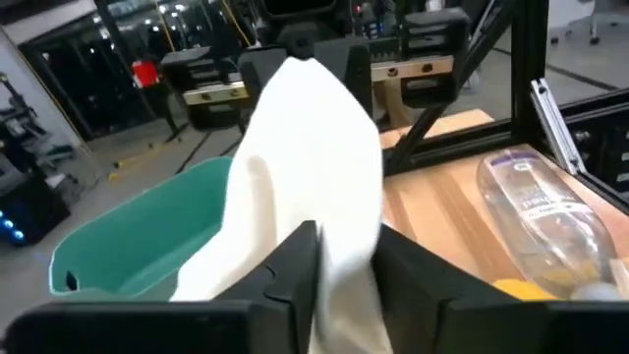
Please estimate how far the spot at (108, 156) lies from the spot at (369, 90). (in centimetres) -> They're about 503.9 centimeters apart.
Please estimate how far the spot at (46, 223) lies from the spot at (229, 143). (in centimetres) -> They're about 187.5 centimeters apart.
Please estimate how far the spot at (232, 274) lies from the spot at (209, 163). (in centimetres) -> They're about 44.4 centimeters apart.
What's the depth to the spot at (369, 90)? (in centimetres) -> I'd say 18.2 centimeters.
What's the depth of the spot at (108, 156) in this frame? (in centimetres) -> About 431.5 centimeters.
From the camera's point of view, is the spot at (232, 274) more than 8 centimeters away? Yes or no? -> yes
